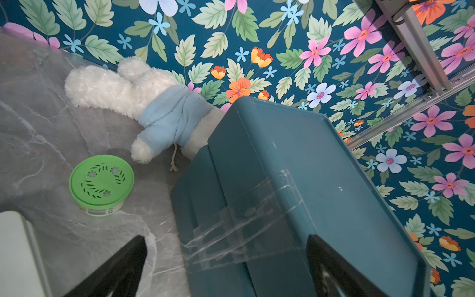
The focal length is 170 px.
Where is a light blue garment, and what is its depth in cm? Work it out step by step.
Position in the image: (170, 118)
Endpoints: (148, 145), (196, 92)
Size in pixels = √((196 − 148)² + (145 − 92)²) = 72 px
Physical size ≈ 12.1 cm
Distance = focal length × physical size / size in pixels = 170 × 12.1 / 72 = 28.6 cm
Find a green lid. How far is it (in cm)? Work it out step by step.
Position in the image: (101, 180)
Endpoints: (95, 156), (107, 207)
Size in pixels = √((107 − 95)² + (207 − 156)²) = 52 px
Physical size ≈ 6.8 cm
Distance = focal length × physical size / size in pixels = 170 × 6.8 / 52 = 22.2 cm
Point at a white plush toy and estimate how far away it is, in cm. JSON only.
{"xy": [141, 92], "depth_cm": 28.5}
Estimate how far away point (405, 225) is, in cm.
57.9
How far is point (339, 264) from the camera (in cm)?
7.0
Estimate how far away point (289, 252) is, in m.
0.112
